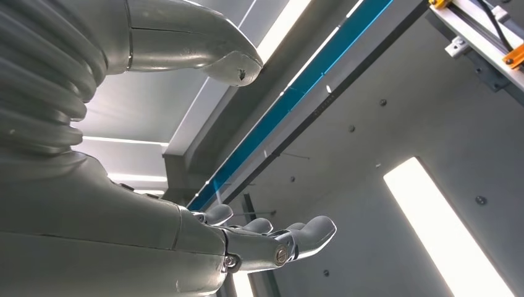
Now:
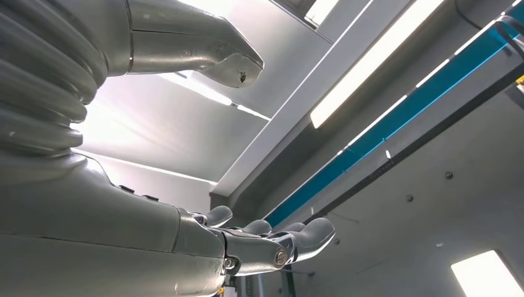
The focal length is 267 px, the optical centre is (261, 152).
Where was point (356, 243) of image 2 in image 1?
[309, 177]
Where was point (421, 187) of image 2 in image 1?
[361, 116]
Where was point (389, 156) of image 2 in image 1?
[330, 91]
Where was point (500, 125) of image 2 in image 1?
[422, 50]
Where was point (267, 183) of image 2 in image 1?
[219, 135]
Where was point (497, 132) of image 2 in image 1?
[420, 56]
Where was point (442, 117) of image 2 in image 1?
[373, 47]
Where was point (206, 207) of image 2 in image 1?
[161, 169]
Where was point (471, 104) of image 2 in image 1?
[396, 30]
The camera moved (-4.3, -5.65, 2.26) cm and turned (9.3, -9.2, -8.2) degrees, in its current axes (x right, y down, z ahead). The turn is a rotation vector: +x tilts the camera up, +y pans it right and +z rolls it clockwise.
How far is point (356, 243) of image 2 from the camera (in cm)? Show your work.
Same point in image 1: (309, 177)
Lens distortion: small
Without the rotation = (309, 177) rotated by (-9.3, 9.2, 8.2) degrees = (350, 234)
Shift in y = 234 - 243 = -9 px, too small to triangulate
Depth by eye ≈ 185.2 cm
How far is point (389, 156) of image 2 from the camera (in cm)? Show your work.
Same point in image 1: (330, 91)
Lens distortion: small
Without the rotation = (330, 91) rotated by (-9.3, 9.2, 8.2) degrees = (381, 147)
Shift in y = 147 - 156 = -9 px, too small to triangulate
Depth by eye ≈ 155.1 cm
